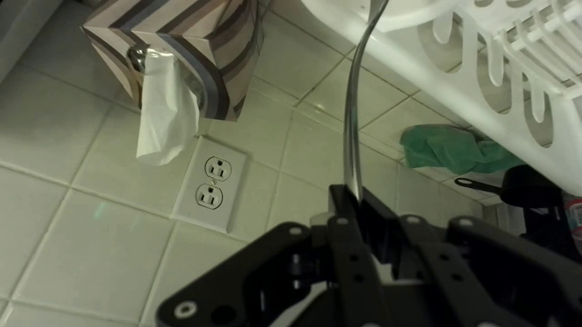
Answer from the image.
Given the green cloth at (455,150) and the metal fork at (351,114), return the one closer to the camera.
The metal fork is nearer the lens.

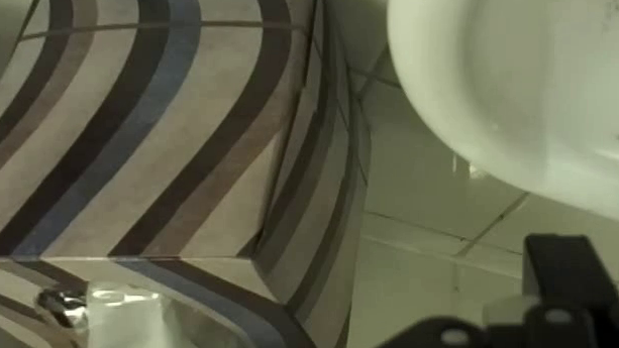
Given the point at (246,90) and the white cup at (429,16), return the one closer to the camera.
The white cup at (429,16) is nearer the lens.

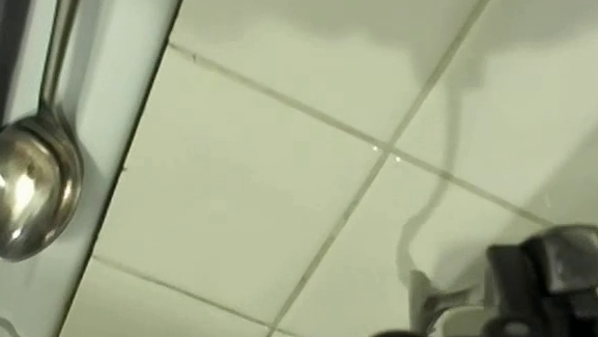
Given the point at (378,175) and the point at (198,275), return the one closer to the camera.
The point at (378,175) is nearer the lens.

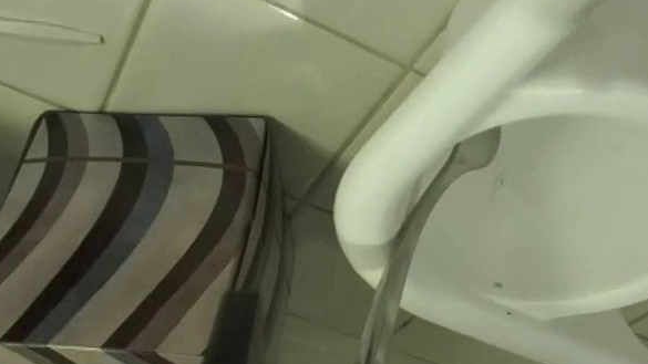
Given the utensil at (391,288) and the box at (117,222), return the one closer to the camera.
The utensil is nearer the lens.

